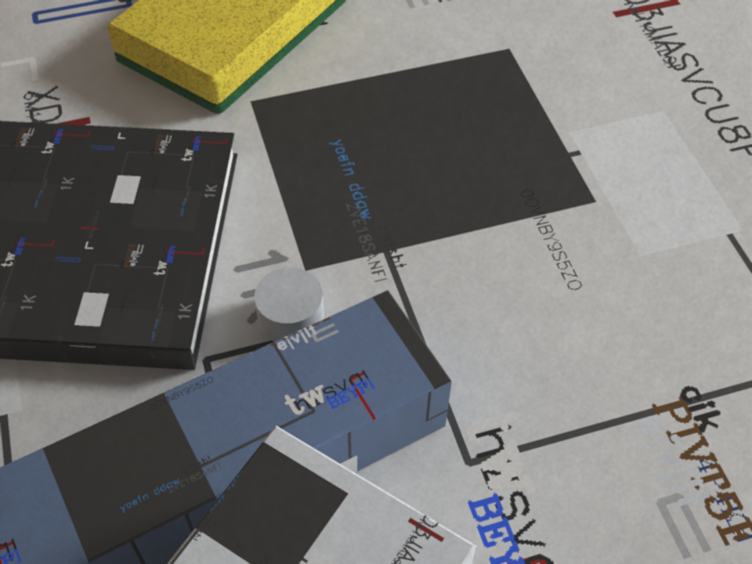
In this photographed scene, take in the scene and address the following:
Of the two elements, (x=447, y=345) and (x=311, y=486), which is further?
(x=447, y=345)

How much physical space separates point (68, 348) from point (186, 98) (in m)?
0.158

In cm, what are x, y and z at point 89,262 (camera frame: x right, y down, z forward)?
(-12.2, -0.8, 41.8)

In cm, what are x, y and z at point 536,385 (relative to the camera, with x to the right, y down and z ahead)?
(6.6, 4.2, 40.1)

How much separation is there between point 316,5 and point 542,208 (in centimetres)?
16.7

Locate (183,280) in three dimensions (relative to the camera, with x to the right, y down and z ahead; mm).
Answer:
(-81, -1, 413)

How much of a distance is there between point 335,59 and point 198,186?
0.119 meters

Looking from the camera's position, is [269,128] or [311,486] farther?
[269,128]

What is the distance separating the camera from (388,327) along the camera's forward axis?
373 millimetres

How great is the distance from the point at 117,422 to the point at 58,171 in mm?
150

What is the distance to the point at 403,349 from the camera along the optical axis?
1.205ft

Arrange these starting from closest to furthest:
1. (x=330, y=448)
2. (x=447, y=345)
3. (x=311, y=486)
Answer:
(x=311, y=486)
(x=330, y=448)
(x=447, y=345)

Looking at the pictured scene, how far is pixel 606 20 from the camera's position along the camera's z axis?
0.535 metres

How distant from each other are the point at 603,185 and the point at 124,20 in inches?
9.89

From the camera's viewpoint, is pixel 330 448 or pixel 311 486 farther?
pixel 330 448

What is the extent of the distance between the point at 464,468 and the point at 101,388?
0.491 ft

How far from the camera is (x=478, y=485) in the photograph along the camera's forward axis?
37.6cm

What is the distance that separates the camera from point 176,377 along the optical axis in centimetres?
40.2

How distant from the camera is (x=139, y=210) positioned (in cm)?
43.5

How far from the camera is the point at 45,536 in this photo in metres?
0.324

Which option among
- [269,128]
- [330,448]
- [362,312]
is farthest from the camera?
[269,128]

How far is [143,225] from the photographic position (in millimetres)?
429

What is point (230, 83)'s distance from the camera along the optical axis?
1.587ft
